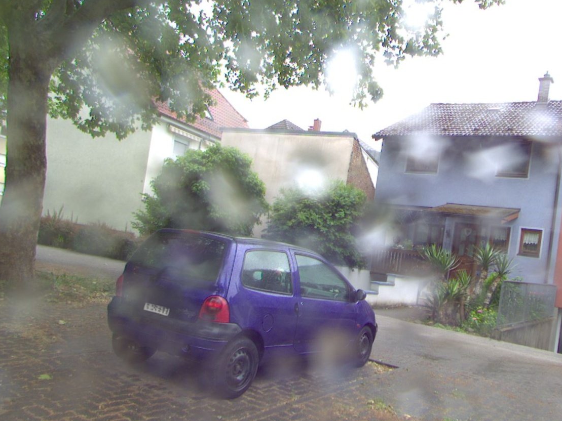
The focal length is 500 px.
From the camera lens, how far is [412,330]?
9631 millimetres

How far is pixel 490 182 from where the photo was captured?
16547 millimetres

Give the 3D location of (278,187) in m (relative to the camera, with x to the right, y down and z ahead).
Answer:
(-0.03, -0.99, 22.92)

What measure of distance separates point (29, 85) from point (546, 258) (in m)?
14.3

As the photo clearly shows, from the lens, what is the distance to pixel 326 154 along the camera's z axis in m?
21.8

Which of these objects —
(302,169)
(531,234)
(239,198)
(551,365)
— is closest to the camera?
(551,365)

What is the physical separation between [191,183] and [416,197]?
8.10 metres

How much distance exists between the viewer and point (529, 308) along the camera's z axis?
11.8 meters

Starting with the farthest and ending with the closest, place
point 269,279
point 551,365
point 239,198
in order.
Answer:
point 239,198 > point 551,365 > point 269,279

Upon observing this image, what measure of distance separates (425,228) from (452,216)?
4.39m

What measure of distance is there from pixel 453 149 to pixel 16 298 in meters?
14.3

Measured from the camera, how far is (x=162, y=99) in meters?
13.6

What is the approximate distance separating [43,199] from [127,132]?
627cm

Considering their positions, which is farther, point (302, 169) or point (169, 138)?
point (169, 138)

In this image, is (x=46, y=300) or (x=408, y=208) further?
(x=408, y=208)

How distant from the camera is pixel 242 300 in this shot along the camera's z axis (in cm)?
455

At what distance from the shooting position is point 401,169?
61.9 feet

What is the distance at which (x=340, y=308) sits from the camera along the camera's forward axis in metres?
5.89

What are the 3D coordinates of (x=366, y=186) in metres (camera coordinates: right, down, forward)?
(3.93, -1.05, 22.69)

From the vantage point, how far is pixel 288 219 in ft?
59.8

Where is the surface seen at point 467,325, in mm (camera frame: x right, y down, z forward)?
(4359, 2582, 11066)

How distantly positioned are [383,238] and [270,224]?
18.3 ft

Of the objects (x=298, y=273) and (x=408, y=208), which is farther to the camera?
(x=408, y=208)
